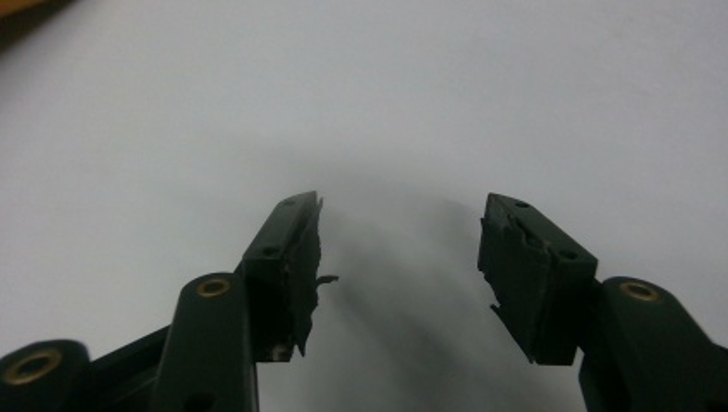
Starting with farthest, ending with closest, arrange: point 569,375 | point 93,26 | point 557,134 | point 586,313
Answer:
point 93,26, point 557,134, point 569,375, point 586,313

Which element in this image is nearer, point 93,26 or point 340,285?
point 340,285

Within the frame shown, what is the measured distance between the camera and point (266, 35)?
0.585 feet

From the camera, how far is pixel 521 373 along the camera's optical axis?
0.11m

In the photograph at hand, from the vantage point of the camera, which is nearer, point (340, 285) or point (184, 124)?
point (340, 285)

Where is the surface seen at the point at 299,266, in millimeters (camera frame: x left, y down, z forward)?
(14, 13, 80)

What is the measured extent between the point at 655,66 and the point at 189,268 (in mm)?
209

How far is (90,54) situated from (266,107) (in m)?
0.10

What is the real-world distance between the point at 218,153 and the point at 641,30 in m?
0.20

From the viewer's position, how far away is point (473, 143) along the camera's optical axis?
0.478 ft

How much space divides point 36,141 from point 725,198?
0.860 feet

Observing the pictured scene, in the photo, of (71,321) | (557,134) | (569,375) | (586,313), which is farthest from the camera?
(557,134)

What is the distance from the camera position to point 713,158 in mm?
141

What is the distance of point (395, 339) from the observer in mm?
111

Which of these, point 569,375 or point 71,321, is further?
point 71,321

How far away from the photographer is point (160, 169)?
5.59 inches

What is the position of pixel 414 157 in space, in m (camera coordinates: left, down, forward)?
(-0.020, -0.019, 0.143)

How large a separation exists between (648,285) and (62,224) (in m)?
0.17

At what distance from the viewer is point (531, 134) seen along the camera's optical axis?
0.484 feet

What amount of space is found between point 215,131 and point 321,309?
0.279 feet

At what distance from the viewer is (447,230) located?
128mm

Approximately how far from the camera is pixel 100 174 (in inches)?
5.55

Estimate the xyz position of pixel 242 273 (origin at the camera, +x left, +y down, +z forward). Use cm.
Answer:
(2.3, 1.3, 7.3)
